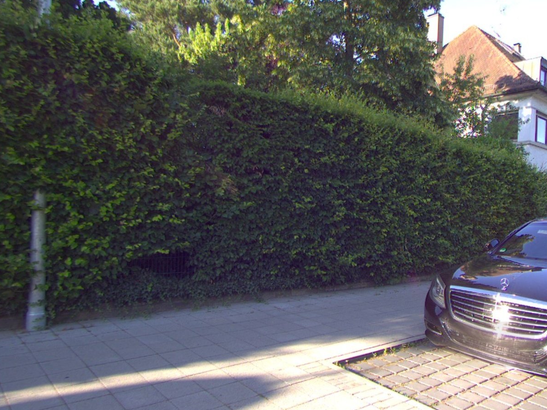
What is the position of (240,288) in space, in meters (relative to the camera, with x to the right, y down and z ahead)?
(-0.46, 1.15, 6.53)

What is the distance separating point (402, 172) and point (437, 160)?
1.04 m

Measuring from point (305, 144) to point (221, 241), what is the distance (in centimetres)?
184

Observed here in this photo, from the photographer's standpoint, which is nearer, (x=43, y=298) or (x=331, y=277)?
(x=43, y=298)

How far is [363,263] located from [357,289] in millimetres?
645

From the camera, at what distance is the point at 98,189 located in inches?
203

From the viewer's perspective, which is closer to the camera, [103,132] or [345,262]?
[103,132]

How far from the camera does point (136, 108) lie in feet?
17.5

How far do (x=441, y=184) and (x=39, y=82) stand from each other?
277 inches

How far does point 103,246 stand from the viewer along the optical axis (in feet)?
17.2

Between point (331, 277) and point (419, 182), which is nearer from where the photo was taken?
point (331, 277)

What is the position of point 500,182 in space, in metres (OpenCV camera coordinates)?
(5.44, -0.52, 10.50)

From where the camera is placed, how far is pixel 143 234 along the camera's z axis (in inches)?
218

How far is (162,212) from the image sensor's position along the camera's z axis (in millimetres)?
5643

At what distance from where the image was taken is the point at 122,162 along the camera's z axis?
5238 millimetres

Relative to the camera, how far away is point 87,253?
16.8 feet

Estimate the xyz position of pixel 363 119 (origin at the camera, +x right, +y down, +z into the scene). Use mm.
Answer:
(1507, -1372, 7509)

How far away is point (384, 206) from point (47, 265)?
17.2 feet

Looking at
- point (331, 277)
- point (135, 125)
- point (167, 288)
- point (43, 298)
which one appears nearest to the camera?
point (43, 298)

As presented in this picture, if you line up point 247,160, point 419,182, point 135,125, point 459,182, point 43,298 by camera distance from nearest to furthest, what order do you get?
point 43,298
point 135,125
point 247,160
point 419,182
point 459,182

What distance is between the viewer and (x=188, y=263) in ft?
21.3

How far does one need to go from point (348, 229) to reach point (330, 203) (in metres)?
0.66

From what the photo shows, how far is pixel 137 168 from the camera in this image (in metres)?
5.41
